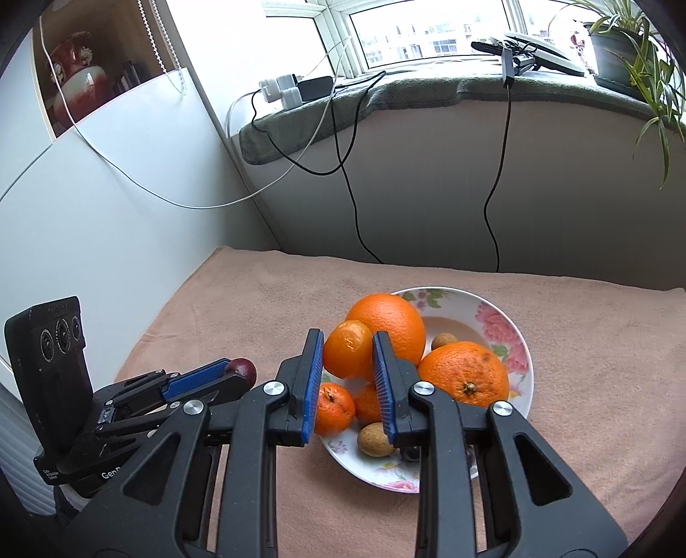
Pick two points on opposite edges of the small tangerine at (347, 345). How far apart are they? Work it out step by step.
Physical size ≈ 2.8 cm
Opposite edges: (347, 319), (347, 379)
Size in the image = 379 - 319 = 60 px
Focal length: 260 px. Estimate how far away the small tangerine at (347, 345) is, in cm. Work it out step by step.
Depth = focal length * physical size / size in the image = 260 * 2.8 / 60 = 12.1 cm
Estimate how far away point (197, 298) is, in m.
0.411
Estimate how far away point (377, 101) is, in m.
0.301
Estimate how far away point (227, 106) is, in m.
0.455
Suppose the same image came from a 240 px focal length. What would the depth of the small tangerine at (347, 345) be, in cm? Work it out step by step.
Depth = focal length * physical size / size in the image = 240 * 2.8 / 60 = 11.2 cm
